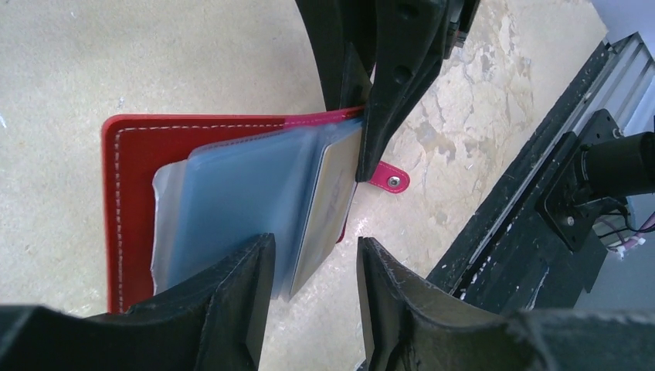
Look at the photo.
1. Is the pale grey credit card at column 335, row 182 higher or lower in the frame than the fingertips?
higher
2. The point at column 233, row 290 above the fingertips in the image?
no
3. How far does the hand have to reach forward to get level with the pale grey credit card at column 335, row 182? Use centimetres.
2.8 centimetres
